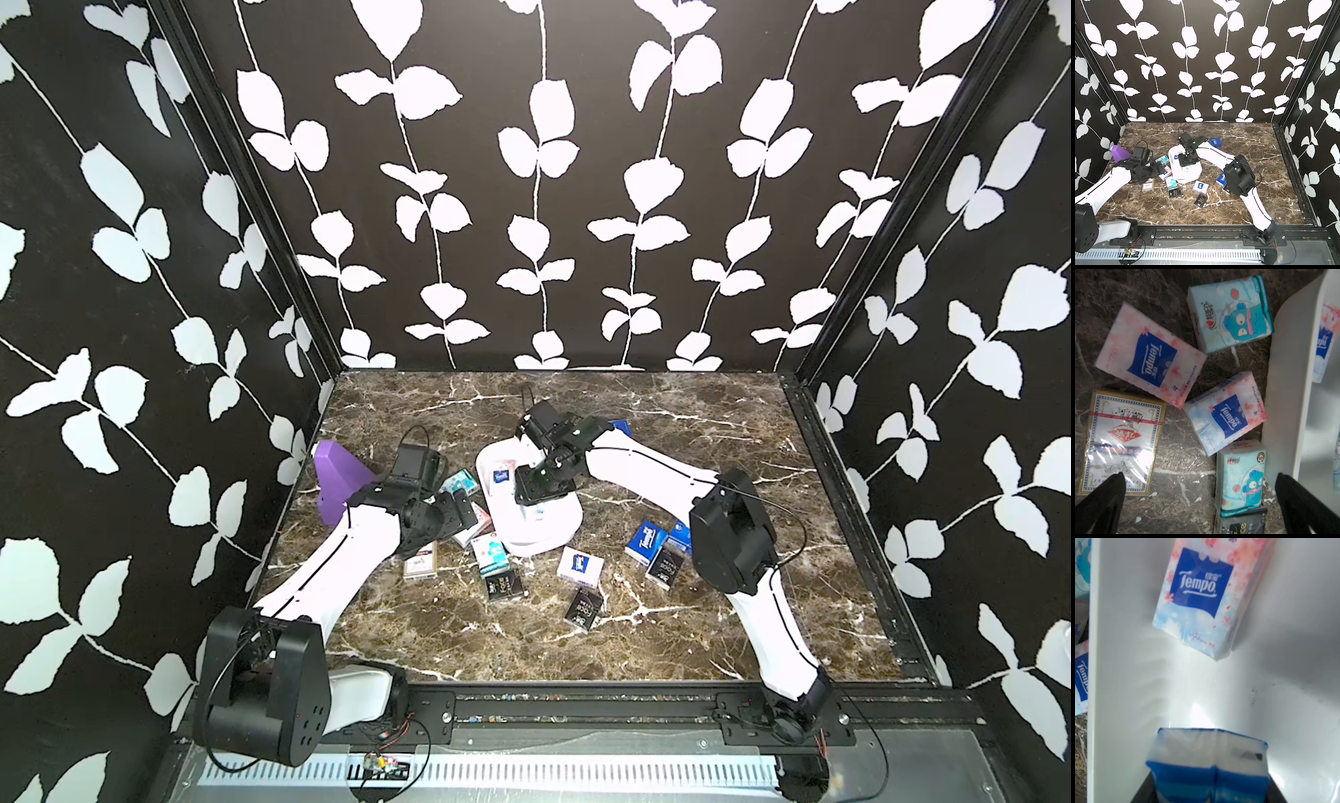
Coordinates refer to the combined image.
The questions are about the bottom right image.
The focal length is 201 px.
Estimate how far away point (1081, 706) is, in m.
0.17
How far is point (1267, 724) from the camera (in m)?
0.14
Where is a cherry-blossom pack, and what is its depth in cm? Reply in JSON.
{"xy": [1210, 578], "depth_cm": 10.9}
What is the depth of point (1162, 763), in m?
0.07
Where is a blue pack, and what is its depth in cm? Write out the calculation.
Position in the image: (1210, 761)
Opposite edges: (1153, 778), (1270, 778)
Span in pixels = 1270 - 1153 = 117 px
Physical span ≈ 3.9 cm
Distance from the camera = focal length * physical span / span in pixels = 201 * 3.9 / 117 = 6.7 cm
